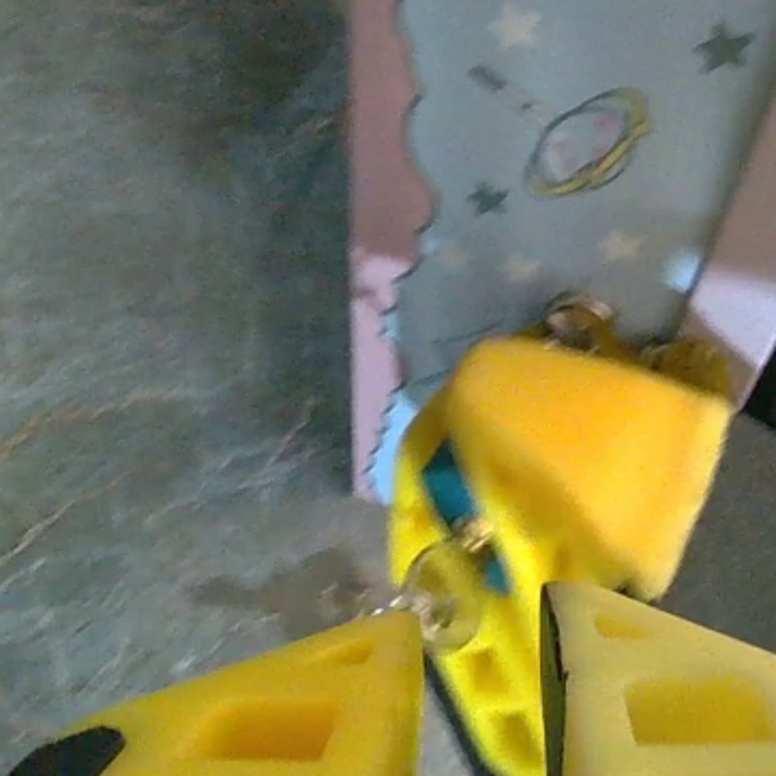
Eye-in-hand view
Find the left/right offset of the silvery key at (438, 586) relative to the tips of the gripper. Tell me briefly.
6 mm to the left or so.
The blue padlock at (442, 494) — depth? Answer in a sentence.
Its depth is about 119 mm.
Please estimate how far the silvery key at (438, 586) lies ahead of the gripper tips along its pointing axis. Tell me briefly.
22 mm from the fingertips.
